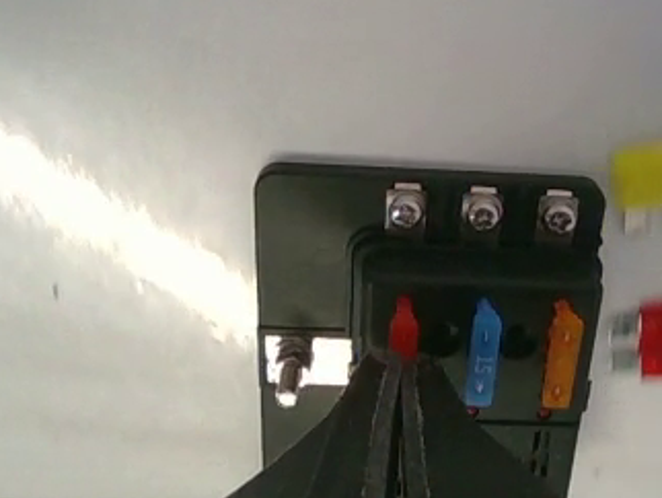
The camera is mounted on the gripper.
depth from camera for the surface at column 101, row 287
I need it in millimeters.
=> Roughly 179 millimeters
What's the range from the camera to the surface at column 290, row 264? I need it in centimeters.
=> Roughly 16.5 centimeters
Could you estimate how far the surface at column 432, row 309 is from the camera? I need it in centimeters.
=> Roughly 15.2 centimeters
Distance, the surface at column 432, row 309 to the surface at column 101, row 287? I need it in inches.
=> Roughly 2.9 inches
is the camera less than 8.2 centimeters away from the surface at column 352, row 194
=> No
